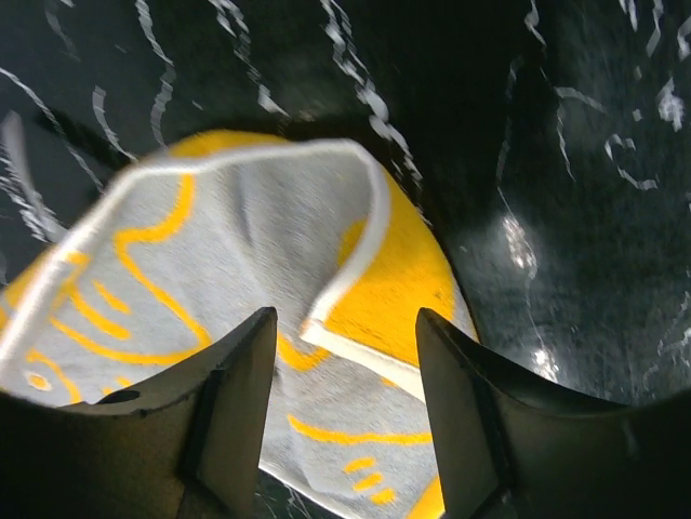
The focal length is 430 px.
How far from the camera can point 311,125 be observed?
6.36 inches

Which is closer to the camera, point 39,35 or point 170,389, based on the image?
point 170,389

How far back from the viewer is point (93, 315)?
24.4cm

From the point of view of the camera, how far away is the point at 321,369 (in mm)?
203

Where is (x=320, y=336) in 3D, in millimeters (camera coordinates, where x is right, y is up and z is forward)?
(-11, -33, 181)

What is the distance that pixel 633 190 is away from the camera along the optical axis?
0.145 meters

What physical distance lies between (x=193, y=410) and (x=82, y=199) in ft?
0.585

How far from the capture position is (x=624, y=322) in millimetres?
170

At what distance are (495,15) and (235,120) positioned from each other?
100 millimetres

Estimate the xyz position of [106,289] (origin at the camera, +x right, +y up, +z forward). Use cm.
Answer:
(-12.9, -1.6, 22.9)

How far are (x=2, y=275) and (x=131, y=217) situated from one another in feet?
0.402

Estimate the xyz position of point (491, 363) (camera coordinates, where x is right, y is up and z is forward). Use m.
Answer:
(0.032, -0.023, 0.093)

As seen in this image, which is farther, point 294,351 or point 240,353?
point 294,351

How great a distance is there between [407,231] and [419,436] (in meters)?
0.128

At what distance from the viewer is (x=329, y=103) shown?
0.511 ft

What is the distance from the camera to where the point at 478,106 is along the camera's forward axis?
14.4 cm

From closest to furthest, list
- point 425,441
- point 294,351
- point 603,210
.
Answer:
point 603,210, point 294,351, point 425,441

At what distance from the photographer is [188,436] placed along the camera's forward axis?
0.070 meters

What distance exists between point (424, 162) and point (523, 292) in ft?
0.226

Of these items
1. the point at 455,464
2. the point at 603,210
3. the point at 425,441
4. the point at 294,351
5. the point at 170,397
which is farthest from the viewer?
the point at 425,441

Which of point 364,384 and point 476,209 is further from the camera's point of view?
point 364,384

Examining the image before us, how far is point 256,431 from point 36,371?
0.257 metres

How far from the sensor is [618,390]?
18.7cm
